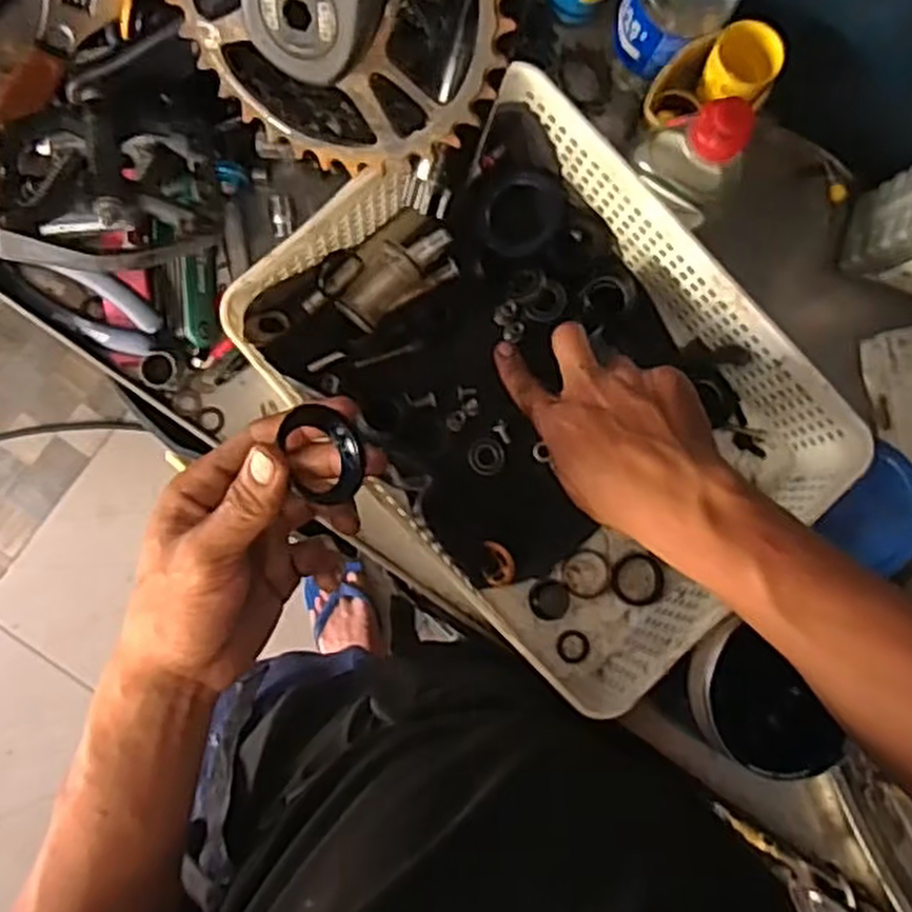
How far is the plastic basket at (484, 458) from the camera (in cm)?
52.3
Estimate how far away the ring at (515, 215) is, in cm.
55.4
